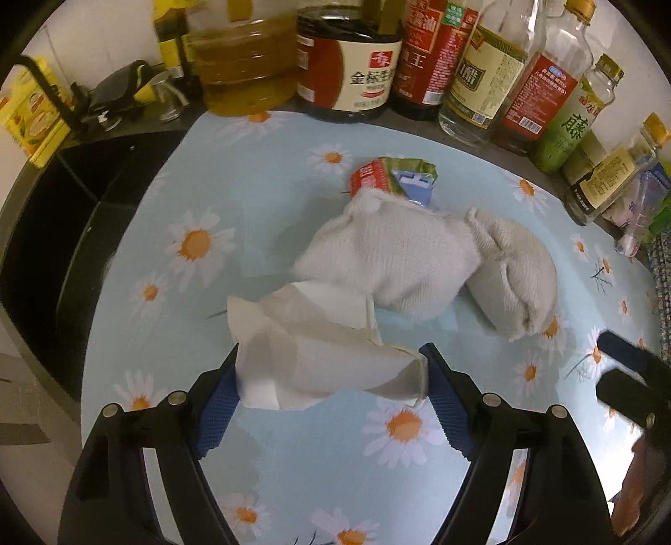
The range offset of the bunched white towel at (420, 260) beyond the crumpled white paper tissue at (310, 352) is 0.030 metres.
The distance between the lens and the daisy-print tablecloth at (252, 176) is 0.198 metres.
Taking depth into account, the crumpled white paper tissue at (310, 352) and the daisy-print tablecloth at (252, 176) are 0.169 metres apart.
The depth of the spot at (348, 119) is 0.221 metres.
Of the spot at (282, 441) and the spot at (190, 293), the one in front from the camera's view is the spot at (282, 441).
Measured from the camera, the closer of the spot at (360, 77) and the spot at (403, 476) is the spot at (403, 476).
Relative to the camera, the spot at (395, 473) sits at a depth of 0.133 metres.
